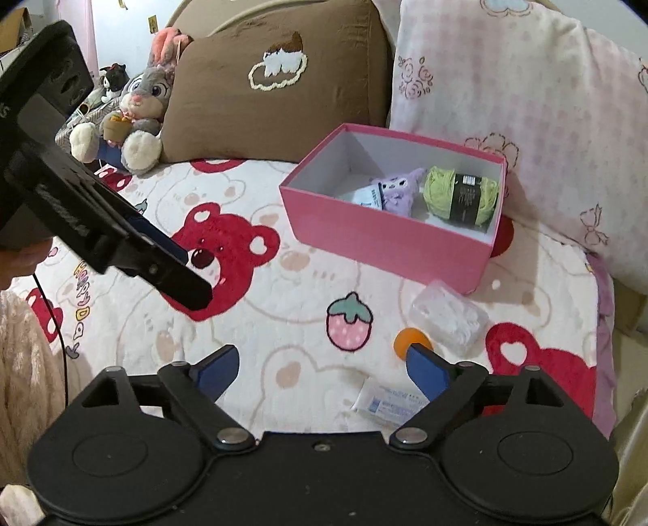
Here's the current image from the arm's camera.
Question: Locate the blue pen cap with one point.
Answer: This photo doesn't show any blue pen cap.

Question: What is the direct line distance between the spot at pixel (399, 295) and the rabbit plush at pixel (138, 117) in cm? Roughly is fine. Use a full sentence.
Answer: The distance of the spot at pixel (399, 295) from the rabbit plush at pixel (138, 117) is about 83cm.

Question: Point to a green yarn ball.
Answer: (460, 196)

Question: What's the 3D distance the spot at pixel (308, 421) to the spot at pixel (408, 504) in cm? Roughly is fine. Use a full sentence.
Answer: The distance from the spot at pixel (308, 421) to the spot at pixel (408, 504) is 29cm.

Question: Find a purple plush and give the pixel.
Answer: (399, 190)

